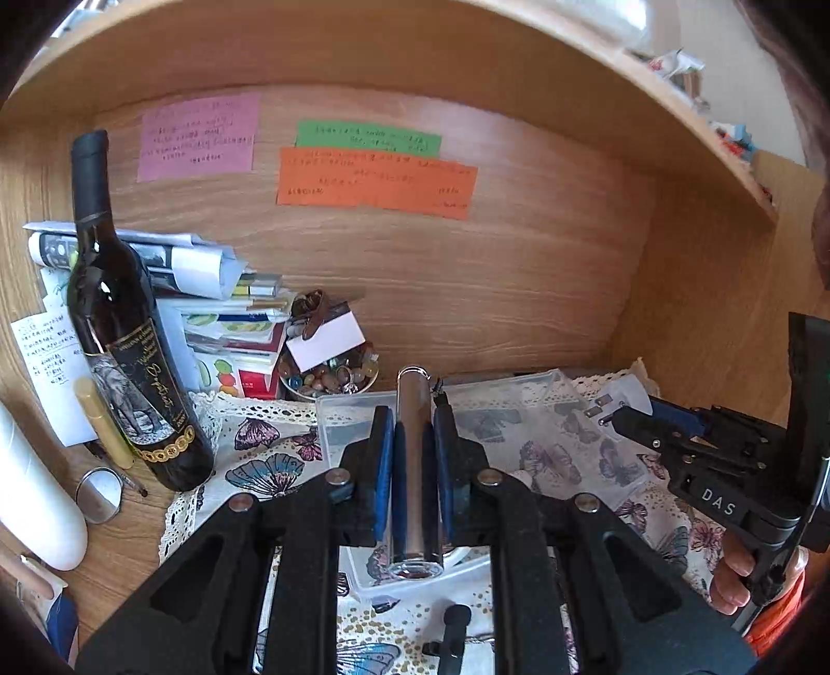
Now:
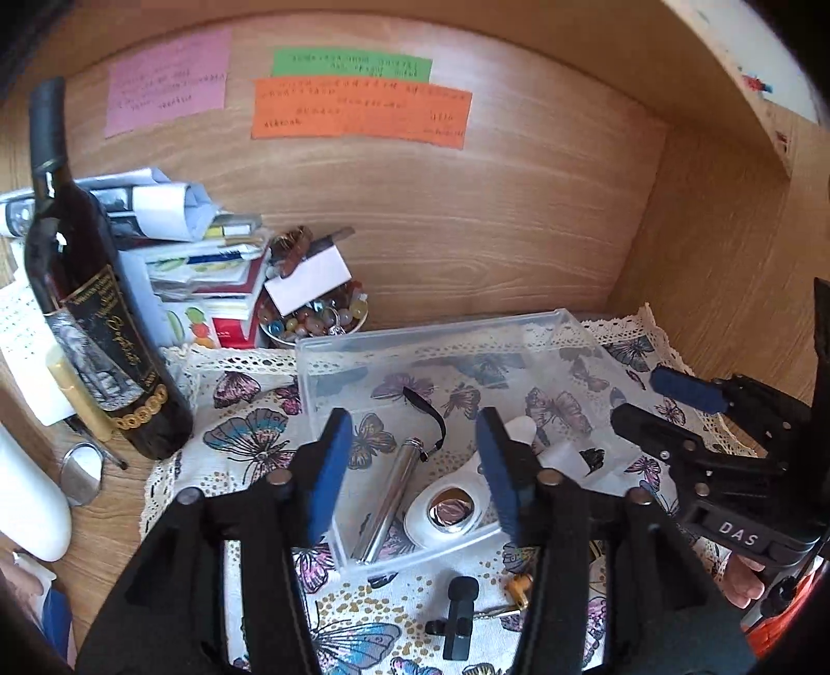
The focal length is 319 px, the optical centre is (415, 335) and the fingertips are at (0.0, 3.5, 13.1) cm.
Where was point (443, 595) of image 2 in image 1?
[439, 620]
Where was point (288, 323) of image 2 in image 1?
[306, 378]
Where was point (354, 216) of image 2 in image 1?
[368, 281]
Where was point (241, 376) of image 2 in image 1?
[262, 423]
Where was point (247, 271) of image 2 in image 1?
[272, 332]
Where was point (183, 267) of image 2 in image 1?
[215, 324]
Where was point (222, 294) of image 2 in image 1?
[250, 350]
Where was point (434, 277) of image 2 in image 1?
[439, 338]
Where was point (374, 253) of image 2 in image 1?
[385, 316]
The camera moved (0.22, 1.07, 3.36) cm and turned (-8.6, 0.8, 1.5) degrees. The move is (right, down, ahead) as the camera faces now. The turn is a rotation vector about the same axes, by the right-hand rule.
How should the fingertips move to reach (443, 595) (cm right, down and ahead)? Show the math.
Same point in image 1: (439, 620)
Lens distortion: too large to triangulate
Estimated depth: about 15.3 cm
Right of the camera: about 1.8 cm
Down from the camera: about 16.6 cm
From the fingertips = (right, down, depth) - fingertips = (1.8, 16.6, 15.3) - (0.0, 3.5, 13.1) = (1.8, 13.1, 2.2) cm
Between the fingers? no
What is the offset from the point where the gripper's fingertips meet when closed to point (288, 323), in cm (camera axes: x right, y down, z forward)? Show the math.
Same point in image 1: (306, 378)
Lens distortion: too large to triangulate
Estimated depth: about 26.9 cm
Right of the camera: about -11.4 cm
Down from the camera: about -1.1 cm
From the fingertips = (right, down, depth) - fingertips = (-11.4, -1.1, 26.9) - (0.0, 3.5, 13.1) = (-11.4, -4.6, 13.8) cm
Between the fingers? no
